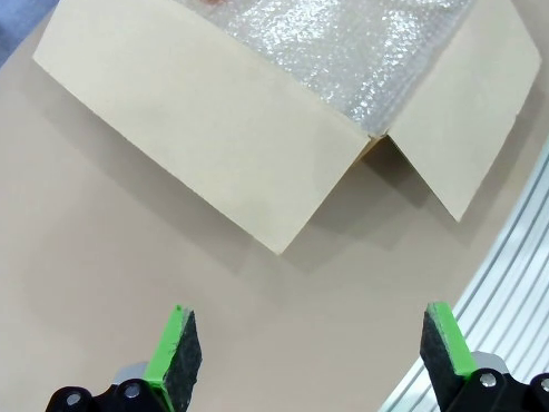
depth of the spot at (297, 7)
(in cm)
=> 41.5 cm
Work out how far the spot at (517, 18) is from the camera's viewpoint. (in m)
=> 0.354 m
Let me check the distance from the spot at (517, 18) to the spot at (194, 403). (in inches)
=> 21.1 in
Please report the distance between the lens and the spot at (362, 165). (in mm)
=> 410 mm
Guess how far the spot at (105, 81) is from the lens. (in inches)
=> 13.8 in
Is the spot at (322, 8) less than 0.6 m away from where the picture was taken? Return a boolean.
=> true
